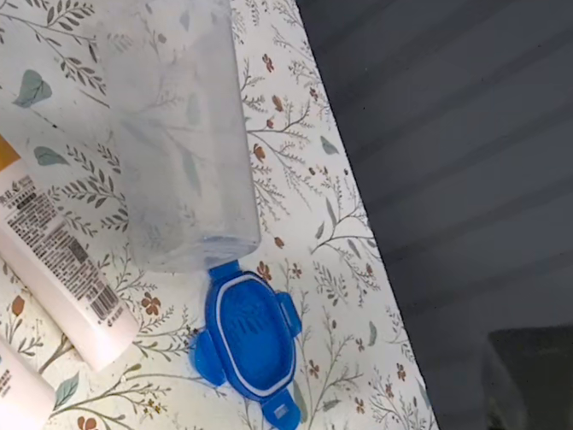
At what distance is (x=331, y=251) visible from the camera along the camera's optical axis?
542 millimetres

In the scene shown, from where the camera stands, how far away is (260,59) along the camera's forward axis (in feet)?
1.850

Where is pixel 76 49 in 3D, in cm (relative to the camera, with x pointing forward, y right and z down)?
(36.1, -13.3, -9.8)

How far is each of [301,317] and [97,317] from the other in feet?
0.754

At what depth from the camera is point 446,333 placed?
65.4cm

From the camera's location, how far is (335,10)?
72.8 cm

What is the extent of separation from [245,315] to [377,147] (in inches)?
13.43

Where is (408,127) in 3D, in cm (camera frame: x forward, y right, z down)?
(68.2, 11.3, -7.7)

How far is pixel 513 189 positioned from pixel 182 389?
413 millimetres

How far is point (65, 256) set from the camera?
0.258 meters

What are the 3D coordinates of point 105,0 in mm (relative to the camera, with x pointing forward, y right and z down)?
(404, -126, -137)

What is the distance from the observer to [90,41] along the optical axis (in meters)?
0.376

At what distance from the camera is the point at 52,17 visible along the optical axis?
1.160 feet

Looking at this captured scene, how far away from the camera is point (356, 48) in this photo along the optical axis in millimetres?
715

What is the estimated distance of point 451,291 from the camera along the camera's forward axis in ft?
2.146

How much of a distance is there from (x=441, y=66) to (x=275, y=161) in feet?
0.754

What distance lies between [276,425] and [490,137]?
1.226ft
